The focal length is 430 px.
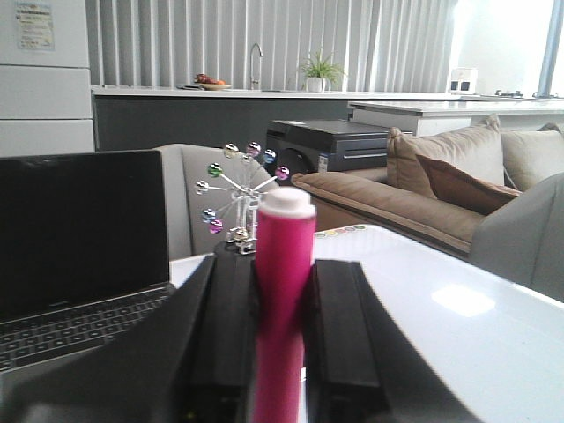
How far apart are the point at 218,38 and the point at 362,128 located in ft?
6.95

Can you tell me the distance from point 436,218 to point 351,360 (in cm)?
131.5

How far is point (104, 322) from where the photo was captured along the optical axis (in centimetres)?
54.9

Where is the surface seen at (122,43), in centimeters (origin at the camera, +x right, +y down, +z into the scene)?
(-128.3, -118.4, 347.6)

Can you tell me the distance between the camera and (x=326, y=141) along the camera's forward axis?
1952mm

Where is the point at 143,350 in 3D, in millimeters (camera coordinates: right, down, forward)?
(-24, 27, 74)

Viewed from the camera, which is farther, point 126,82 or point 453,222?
point 126,82

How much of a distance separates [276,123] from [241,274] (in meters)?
2.25

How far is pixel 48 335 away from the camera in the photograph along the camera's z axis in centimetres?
51.9

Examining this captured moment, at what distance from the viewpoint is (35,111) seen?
8.759 feet

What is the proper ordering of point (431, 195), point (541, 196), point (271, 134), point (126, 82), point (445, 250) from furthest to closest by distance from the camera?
point (126, 82) → point (271, 134) → point (431, 195) → point (445, 250) → point (541, 196)

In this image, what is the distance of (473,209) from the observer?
1.36 m

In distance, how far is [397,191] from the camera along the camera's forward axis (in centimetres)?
150.8

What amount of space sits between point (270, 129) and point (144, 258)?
70.34 inches

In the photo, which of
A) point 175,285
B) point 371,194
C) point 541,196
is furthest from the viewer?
point 371,194

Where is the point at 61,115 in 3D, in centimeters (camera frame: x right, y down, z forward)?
(-139.1, -47.7, 273.5)

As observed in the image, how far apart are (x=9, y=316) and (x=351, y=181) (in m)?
1.25

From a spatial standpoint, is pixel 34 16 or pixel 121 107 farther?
pixel 121 107

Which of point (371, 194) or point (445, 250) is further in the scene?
point (371, 194)

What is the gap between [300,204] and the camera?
10.4 cm

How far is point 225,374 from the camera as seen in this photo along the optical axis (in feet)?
0.24

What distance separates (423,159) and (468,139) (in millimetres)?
566

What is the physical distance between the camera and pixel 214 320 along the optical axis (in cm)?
8.9
